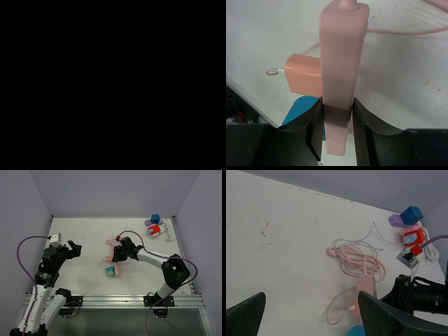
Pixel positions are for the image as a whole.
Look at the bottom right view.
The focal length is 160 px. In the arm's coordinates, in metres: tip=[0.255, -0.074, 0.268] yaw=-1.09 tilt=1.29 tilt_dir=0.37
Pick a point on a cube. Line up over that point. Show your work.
Cube: pixel (357, 335)
Where the gripper would land: (274, 320)
Gap right in the image ≈ 0.193 m
Gap up in the image ≈ -0.033 m
Image right, in the arm's axes = (cos(yaw), sin(yaw)) = (cos(-1.09), sin(-1.09)) = (0.462, -0.887)
Image up, in the arm's axes = (-sin(yaw), cos(yaw)) = (0.887, 0.462)
Move = gap right × image right + gap up × image up = 0.193 × (0.462, -0.887) + (-0.033) × (0.887, 0.462) = (0.060, -0.186) m
New position = tip + move = (0.255, -0.074) + (0.060, -0.186) = (0.315, -0.260) m
Length of the move = √(0.060² + (-0.186)²) = 0.195 m
Lined up before the move (within 0.02 m)? 0.195 ≥ 0.02, so no
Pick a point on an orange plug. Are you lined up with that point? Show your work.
Orange plug: pixel (354, 304)
Where the gripper would land: (274, 320)
Gap right in the image ≈ 0.197 m
Gap up in the image ≈ 0.045 m
Image right, in the arm's axes = (cos(yaw), sin(yaw)) = (cos(-1.09), sin(-1.09)) = (0.462, -0.887)
Image up, in the arm's axes = (-sin(yaw), cos(yaw)) = (0.887, 0.462)
Move = gap right × image right + gap up × image up = 0.197 × (0.462, -0.887) + 0.045 × (0.887, 0.462) = (0.131, -0.154) m
New position = tip + move = (0.255, -0.074) + (0.131, -0.154) = (0.386, -0.228) m
Length of the move = √(0.131² + (-0.154)²) = 0.202 m
Lined up (within 0.02 m)? 0.202 ≥ 0.02, so no
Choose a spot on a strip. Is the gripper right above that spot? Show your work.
Strip: pixel (365, 284)
Where the gripper would land: (274, 320)
Gap right in the image ≈ 0.208 m
Gap up in the image ≈ 0.089 m
Image right, in the arm's axes = (cos(yaw), sin(yaw)) = (cos(-1.09), sin(-1.09)) = (0.462, -0.887)
Image up, in the arm's axes = (-sin(yaw), cos(yaw)) = (0.887, 0.462)
Move = gap right × image right + gap up × image up = 0.208 × (0.462, -0.887) + 0.089 × (0.887, 0.462) = (0.175, -0.143) m
New position = tip + move = (0.255, -0.074) + (0.175, -0.143) = (0.430, -0.217) m
Length of the move = √(0.175² + (-0.143)²) = 0.226 m
Lined up (within 0.02 m)? 0.226 ≥ 0.02, so no
